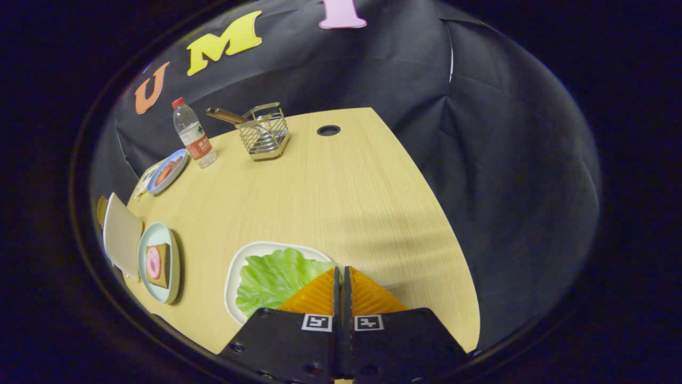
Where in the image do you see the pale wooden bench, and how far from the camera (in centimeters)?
(341, 186), 24.4 centimeters

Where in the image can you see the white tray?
(233, 277)

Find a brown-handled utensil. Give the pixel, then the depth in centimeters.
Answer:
(225, 114), 20.1 centimeters

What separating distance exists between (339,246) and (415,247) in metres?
0.087

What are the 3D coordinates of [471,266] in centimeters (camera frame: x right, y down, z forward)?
(51.0, 33.0, 49.3)

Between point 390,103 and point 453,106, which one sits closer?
point 453,106

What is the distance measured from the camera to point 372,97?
57.1cm

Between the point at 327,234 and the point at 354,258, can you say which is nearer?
the point at 354,258

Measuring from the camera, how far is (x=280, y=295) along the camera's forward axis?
0.135 meters

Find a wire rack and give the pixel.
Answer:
(264, 134)

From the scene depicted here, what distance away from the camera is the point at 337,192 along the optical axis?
23.7 centimetres

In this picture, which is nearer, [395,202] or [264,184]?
[395,202]

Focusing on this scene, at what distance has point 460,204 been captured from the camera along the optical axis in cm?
59.5

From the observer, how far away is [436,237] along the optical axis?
0.593 feet

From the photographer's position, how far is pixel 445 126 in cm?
57.5

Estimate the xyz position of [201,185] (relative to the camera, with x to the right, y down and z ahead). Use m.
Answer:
(-0.311, -0.025, 0.269)

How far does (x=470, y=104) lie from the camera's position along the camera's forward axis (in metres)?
0.395

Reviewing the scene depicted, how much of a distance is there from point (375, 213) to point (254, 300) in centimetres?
18.6

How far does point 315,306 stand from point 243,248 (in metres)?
0.142

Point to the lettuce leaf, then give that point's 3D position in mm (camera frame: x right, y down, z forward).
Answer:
[271,280], at (-79, 103, 148)

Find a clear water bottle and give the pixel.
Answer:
(193, 133)

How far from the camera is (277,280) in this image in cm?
14.9

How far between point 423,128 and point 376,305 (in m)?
0.778
